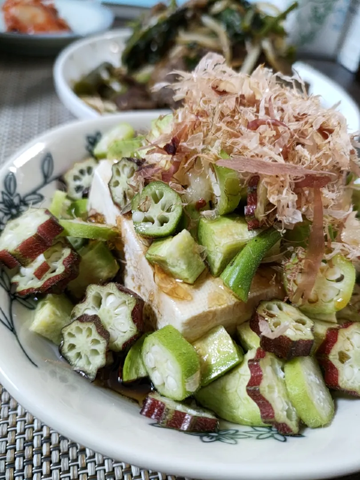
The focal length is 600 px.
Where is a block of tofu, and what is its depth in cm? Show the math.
Position in the image: (201, 293)
Edge pixels: (89, 200), (240, 323)
Size in the image = √((240 - 89)² + (323 - 200)²) = 195 px
Actual size ≈ 6.2 cm
Distance = focal length × actual size / size in the image = 600 × 6.2 / 195 = 19.1 cm
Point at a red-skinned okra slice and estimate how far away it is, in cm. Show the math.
Position in the image: (272, 392)
Edge pixels: (257, 351), (287, 434)
Size in the image = √((287 - 257)² + (434 - 351)²) = 88 px
Actual size ≈ 2.6 cm
Distance = focal length × actual size / size in the image = 600 × 2.6 / 88 = 17.7 cm
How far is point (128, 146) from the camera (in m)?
0.226
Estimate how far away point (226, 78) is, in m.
0.204
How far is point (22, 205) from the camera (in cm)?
22.1
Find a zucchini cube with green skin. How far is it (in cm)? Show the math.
Position in the image: (232, 396)
Edge pixels: (228, 372), (237, 423)
Size in the image = √((237 - 228)² + (423 - 372)²) = 52 px
Actual size ≈ 1.5 cm
Distance = focal length × actual size / size in the image = 600 × 1.5 / 52 = 17.3 cm
